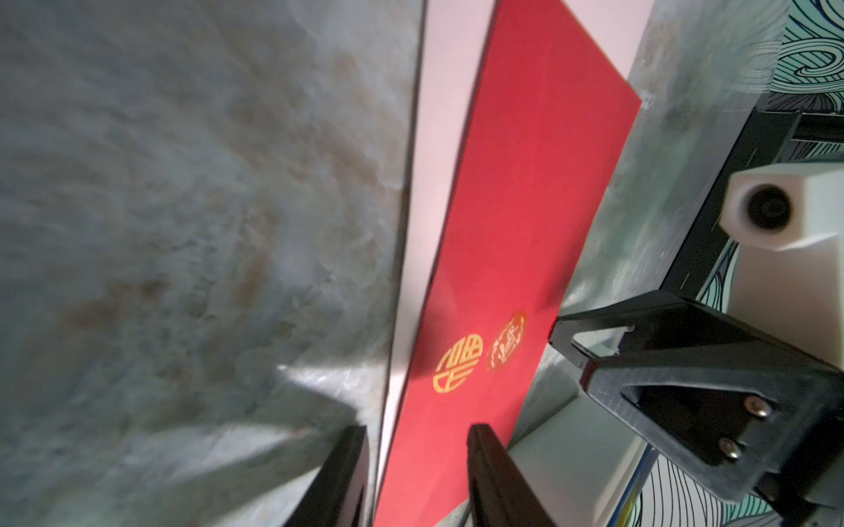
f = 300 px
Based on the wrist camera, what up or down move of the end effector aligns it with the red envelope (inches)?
up: 3.5 inches
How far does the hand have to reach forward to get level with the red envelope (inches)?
around 1.9 inches
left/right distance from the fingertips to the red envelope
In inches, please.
right: 1.8 inches
